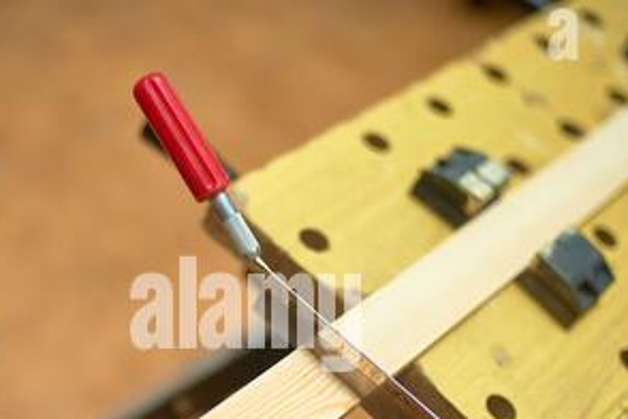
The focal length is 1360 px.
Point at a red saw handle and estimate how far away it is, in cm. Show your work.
Location: (180, 137)
Endpoints: (144, 78), (216, 193)
Apparent span = sqrt((216 - 144)^2 + (193 - 78)^2) = 136 px
Real span ≈ 9.1 cm
Distance = focal length * real span / apparent span = 1360 * 9.1 / 136 = 91.0 cm
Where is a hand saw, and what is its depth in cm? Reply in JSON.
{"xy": [246, 244], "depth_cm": 93.5}
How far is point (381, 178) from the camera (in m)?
1.167
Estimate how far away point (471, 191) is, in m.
1.121
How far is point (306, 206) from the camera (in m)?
1.117
